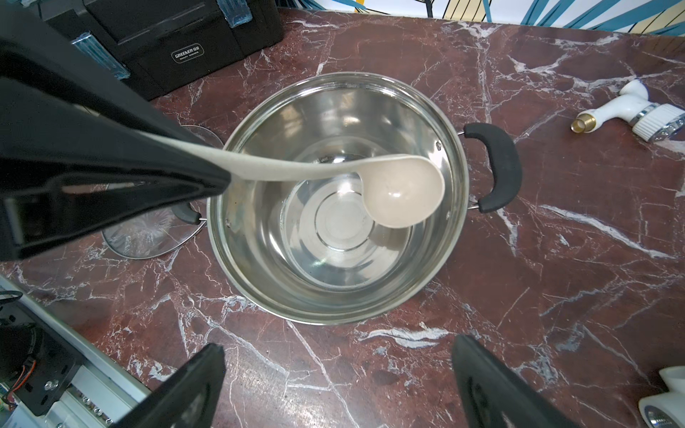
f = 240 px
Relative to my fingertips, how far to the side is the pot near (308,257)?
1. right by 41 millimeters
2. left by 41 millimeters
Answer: 2.
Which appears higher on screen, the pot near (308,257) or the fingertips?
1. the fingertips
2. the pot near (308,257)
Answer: 2.
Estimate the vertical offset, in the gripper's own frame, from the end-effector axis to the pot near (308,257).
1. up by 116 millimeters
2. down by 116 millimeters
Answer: 2.
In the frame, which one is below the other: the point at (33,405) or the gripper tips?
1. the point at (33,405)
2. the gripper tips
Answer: 1.
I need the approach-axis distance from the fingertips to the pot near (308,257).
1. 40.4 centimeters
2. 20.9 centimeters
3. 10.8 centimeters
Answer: 2.
